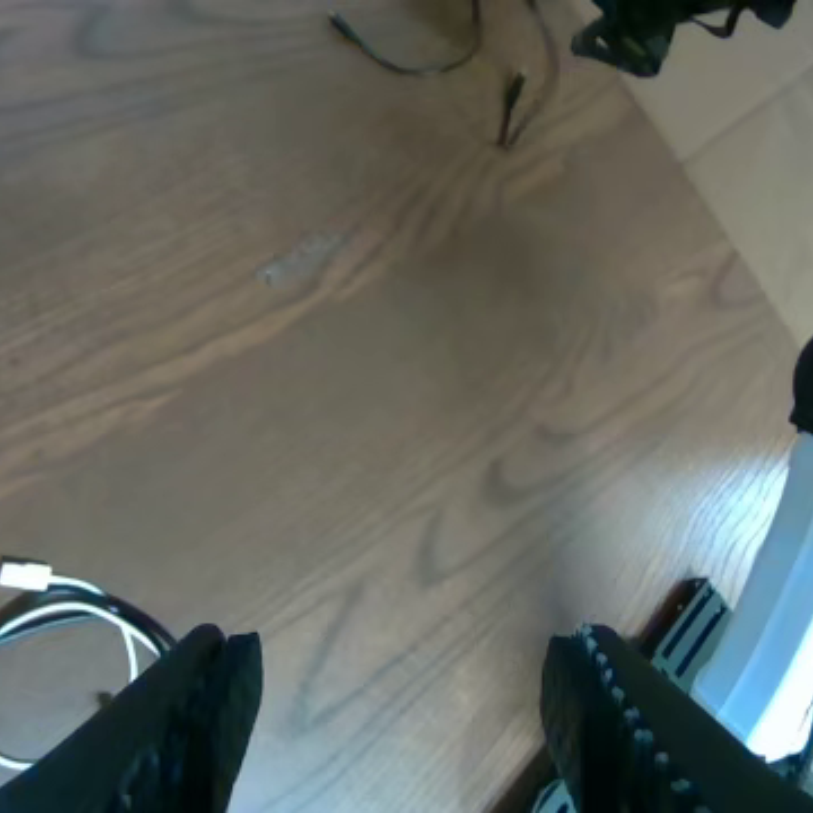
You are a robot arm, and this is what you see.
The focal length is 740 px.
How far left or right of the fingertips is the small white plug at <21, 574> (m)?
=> left by 0.226m
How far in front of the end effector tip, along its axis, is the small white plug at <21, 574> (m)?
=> 0.271m
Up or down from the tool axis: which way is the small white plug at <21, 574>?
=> down
